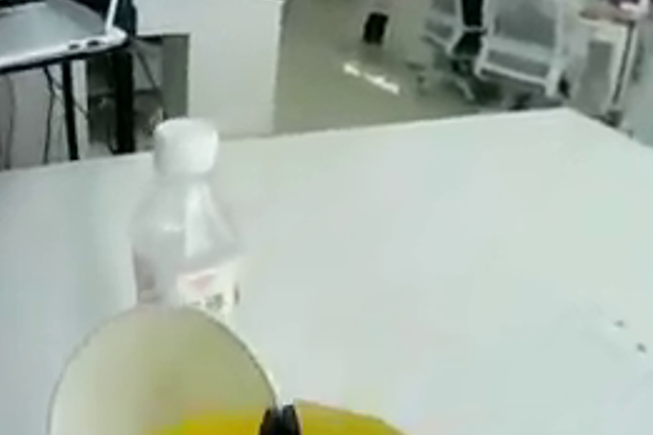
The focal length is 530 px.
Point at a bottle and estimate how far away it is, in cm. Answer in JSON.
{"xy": [186, 241], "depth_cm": 26.3}
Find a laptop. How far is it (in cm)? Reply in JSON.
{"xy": [63, 23], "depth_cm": 67.0}
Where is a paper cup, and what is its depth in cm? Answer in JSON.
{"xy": [158, 366], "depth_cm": 13.8}
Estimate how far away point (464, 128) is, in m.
0.831
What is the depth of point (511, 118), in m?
0.905
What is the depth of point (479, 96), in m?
3.323
